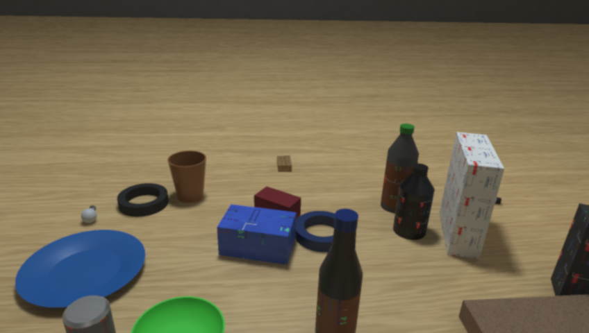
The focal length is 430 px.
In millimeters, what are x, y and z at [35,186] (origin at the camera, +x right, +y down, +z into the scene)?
(-628, 50, 1044)

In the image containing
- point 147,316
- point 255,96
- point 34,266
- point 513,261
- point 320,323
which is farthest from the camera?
point 255,96

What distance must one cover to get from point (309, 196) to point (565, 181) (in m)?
0.697

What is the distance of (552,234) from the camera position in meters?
0.929

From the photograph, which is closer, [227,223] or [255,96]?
[227,223]

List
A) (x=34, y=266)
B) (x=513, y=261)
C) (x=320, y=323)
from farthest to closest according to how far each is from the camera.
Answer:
(x=513, y=261)
(x=34, y=266)
(x=320, y=323)

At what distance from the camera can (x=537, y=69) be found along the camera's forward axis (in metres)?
2.289

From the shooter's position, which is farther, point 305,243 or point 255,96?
point 255,96

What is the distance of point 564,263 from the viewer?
0.743m

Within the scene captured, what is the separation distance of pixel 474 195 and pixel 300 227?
337 millimetres

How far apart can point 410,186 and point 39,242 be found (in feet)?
2.430

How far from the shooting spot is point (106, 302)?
535 mm

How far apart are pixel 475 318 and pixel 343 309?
225mm

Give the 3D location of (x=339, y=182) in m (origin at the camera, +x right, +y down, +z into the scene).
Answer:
(0.117, 0.042, 1.107)

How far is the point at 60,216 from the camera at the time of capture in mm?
936

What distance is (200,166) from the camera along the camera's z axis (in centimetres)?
96.2

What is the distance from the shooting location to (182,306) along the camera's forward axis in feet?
2.247

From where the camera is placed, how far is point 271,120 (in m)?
1.497

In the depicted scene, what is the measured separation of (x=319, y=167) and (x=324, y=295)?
622mm

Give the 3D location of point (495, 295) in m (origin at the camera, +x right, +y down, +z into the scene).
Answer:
(0.352, 0.226, 0.756)

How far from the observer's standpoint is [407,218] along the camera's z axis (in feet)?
2.877

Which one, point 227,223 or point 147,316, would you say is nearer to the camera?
point 147,316

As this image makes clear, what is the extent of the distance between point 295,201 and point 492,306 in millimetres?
425
